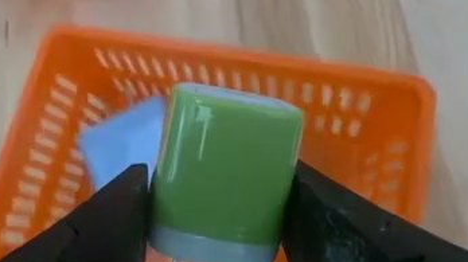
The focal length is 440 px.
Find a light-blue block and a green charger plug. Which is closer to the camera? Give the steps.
Light-blue block: at (121, 143), depth ≈ 19.3 cm
Green charger plug: at (222, 178), depth ≈ 8.9 cm
Compare the depths: 8.9 < 19.3
Answer: green charger plug
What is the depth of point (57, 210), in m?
0.204
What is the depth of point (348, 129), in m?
0.181
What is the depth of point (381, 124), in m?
0.168
